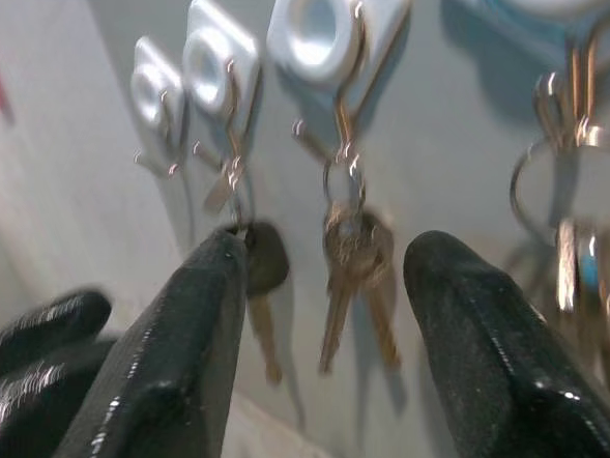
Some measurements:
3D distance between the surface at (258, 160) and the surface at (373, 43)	66 mm
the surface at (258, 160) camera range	156 mm
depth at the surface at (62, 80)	320 mm
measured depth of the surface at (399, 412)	150 mm
